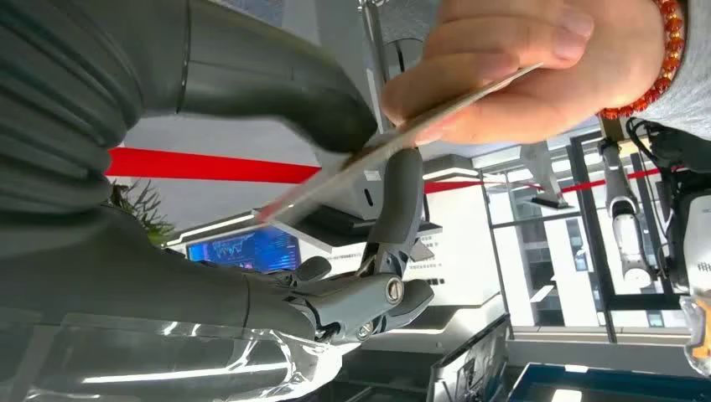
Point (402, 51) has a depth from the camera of 1.5 m.
